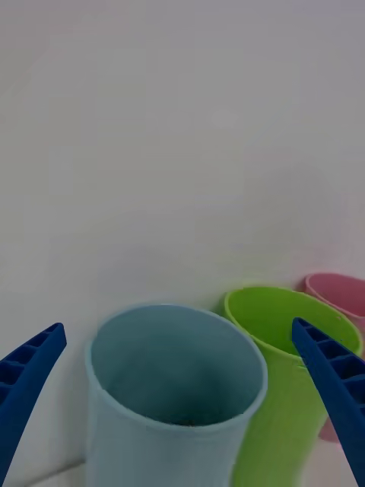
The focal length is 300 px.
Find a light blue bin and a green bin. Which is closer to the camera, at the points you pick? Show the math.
Light blue bin: pixel (159, 394), depth ≈ 37.1 cm
Green bin: pixel (279, 440), depth ≈ 33.6 cm
Comparison: 33.6 < 37.1
Answer: green bin
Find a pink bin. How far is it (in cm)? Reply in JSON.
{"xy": [349, 297], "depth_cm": 51.4}
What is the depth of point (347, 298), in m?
0.51
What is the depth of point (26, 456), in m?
0.34
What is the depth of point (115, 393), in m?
0.34
